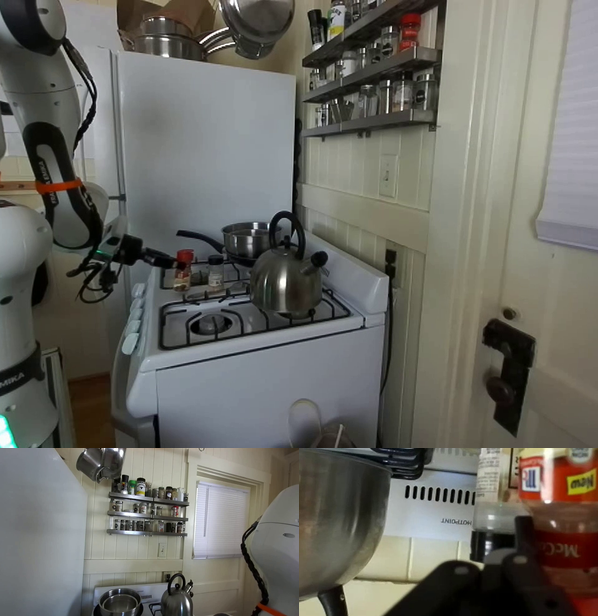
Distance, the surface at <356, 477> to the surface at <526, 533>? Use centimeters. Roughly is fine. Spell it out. twenty-three centimetres
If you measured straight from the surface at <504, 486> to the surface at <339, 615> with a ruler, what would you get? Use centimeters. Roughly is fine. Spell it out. twenty-one centimetres
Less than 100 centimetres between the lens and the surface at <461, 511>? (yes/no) yes
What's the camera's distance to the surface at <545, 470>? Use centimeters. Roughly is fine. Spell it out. fifteen centimetres
